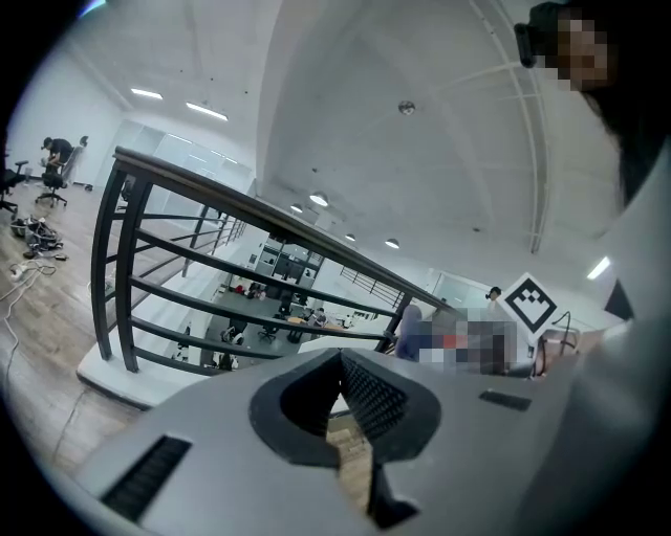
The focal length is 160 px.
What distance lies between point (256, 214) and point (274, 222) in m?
0.068

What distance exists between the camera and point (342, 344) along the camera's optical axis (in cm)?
304.9

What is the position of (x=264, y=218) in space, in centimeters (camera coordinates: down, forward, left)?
(-17.8, 50.7, 25.8)

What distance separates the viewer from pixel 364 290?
8.336 metres

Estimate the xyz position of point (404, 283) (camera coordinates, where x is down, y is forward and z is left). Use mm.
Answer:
(88, 984, -420)

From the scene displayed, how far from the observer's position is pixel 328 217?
728.4 centimetres

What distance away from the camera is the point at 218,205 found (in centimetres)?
42.7

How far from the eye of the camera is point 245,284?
7751 millimetres

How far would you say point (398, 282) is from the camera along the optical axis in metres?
0.952

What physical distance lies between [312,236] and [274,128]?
2.401 m

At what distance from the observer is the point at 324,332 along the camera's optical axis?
0.805 m

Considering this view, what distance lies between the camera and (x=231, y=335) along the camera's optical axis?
378.1 centimetres

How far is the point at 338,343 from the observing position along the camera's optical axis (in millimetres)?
3014

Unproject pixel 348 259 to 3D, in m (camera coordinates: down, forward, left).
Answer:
(-0.048, 0.718, -0.043)
